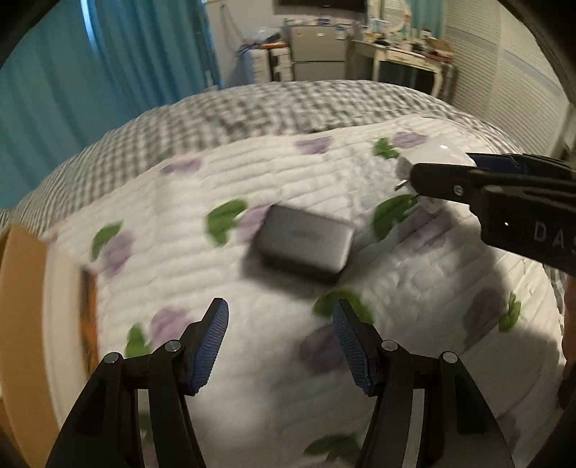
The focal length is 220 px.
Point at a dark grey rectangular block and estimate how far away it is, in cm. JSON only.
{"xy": [304, 247], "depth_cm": 15.1}
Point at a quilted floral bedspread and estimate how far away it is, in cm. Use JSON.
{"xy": [252, 187], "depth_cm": 19.9}
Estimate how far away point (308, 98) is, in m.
0.284
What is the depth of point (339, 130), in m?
0.234
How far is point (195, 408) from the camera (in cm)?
12.2
